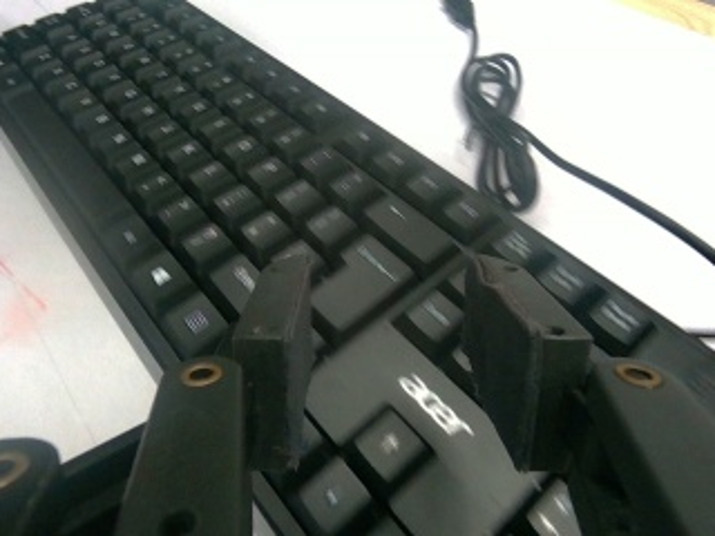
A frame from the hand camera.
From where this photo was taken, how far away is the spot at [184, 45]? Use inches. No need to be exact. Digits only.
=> 10
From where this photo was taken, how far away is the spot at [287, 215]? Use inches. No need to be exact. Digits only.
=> 7
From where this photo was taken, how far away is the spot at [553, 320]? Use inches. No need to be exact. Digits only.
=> 3
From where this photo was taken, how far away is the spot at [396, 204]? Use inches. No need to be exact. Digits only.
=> 7
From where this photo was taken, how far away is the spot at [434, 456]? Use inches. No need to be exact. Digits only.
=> 5
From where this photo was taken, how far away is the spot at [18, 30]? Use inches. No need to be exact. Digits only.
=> 11
